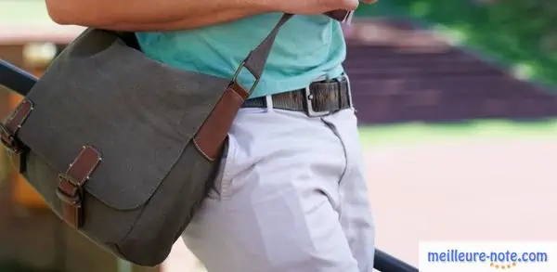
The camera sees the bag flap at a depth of 2.05 m.
